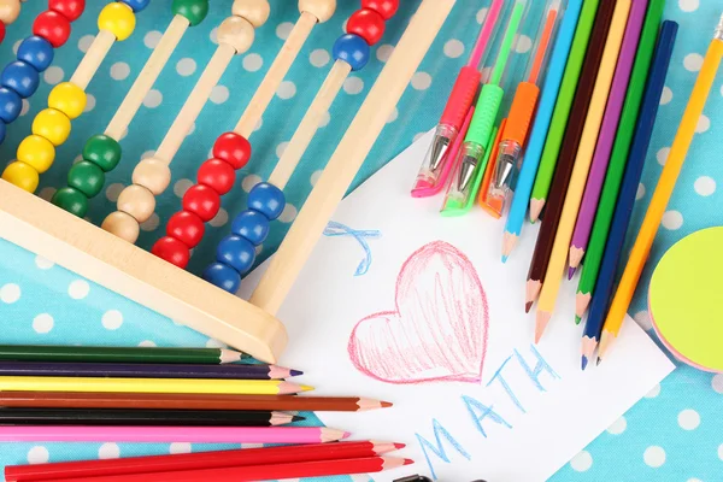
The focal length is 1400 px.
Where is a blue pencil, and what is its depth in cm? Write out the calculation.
Position in the image: (628, 192)
Edge pixels: (582, 368), (671, 23)
Size in pixels = √((671 - 582)² + (368 - 23)²) = 356 px
True size ≈ 17.0 cm
Depth = focal length × true size / size in pixels = 1400 × 17.0 / 356 = 66.9 cm
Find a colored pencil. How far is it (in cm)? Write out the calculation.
Position in the image: (664, 188)
Edge pixels: (601, 357), (722, 17)
Size in pixels = √((722 - 601)² + (357 - 17)²) = 361 px
True size ≈ 17.3 cm
Depth = focal length × true size / size in pixels = 1400 × 17.3 / 361 = 67.1 cm
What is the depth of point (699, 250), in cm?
65.8
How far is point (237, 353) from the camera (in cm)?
65.3
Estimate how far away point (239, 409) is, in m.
0.645
